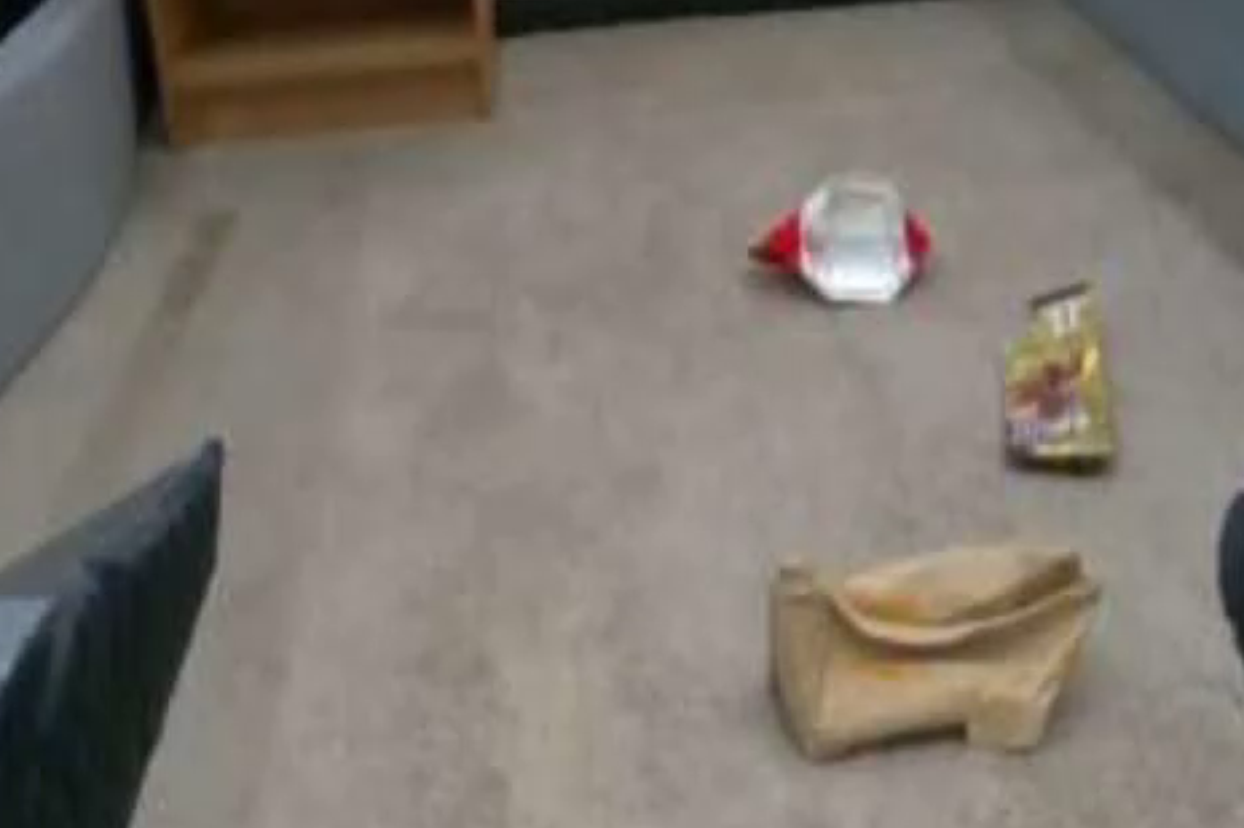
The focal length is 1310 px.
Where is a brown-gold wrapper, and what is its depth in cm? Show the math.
Pixel: (1063, 427)
Edges: (1004, 383), (1108, 375)
Apparent span = √((1108 - 1004)² + (383 - 375)²) = 104 px
Real span ≈ 7.6 cm
Depth = focal length × real span / apparent span = 1310 × 7.6 / 104 = 95.7 cm
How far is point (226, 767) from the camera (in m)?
0.743
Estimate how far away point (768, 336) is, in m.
1.113
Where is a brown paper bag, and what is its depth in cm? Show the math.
Pixel: (955, 641)
Edges: (774, 657), (1084, 645)
Apparent span = √((1084 - 774)² + (657 - 645)²) = 310 px
Real span ≈ 17.2 cm
Depth = focal length × real span / apparent span = 1310 × 17.2 / 310 = 72.7 cm
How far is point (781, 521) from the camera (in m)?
0.898
